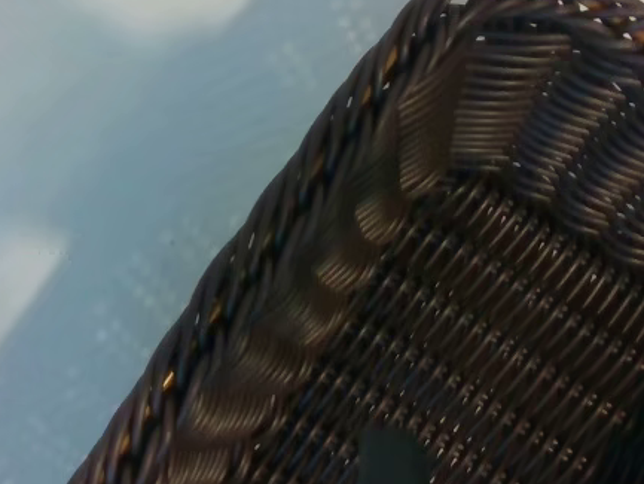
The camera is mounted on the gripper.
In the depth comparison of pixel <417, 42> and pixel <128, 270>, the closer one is pixel <417, 42>.
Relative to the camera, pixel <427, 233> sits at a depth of 26.5cm.
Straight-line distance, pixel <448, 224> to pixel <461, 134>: 3.2cm.
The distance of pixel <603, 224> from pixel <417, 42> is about 10.1cm.
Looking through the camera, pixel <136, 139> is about 27.6cm away.
